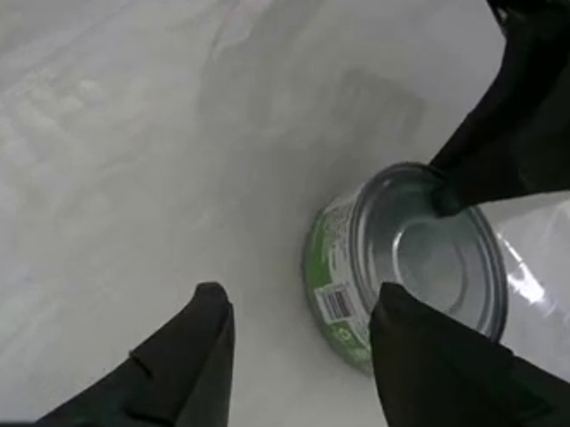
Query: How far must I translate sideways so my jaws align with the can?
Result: 4.2 cm to the right.
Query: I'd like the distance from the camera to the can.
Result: Approximately 21.8 cm.
